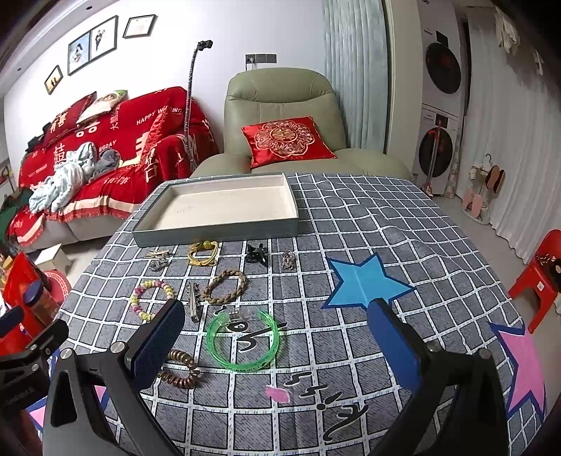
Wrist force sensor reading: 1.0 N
Prompt: Let me know the depth of the metal clip @ column 193, row 302. [inches] No need to be exact. Leave out the unit.
Response: 10

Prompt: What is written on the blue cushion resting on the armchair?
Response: The cushion is red, with a floral pattern.

Prompt: How far is the green armchair @ column 280, row 115 located from the black clip @ column 257, row 253 in inches? No need to be exact. Leave out the unit.
Response: 46

Prompt: What's the depth of the green armchair @ column 280, row 115 in this frame in inches? No need to be exact. Leave out the unit.
Response: 46

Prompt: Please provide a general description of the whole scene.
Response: A table with a dark checked covering holds a tray and a scattering of small accessories, with black gripper fingers visible in the foreground. Behind the table are a pale green armchair and a sofa with a red patterned cover. Stacked laundry machines and light curtains appear on the right side of the room.

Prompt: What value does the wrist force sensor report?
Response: The wrist force sensor reports 1.0 N.

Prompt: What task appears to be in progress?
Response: Apparently sorting small accessories into a tray.

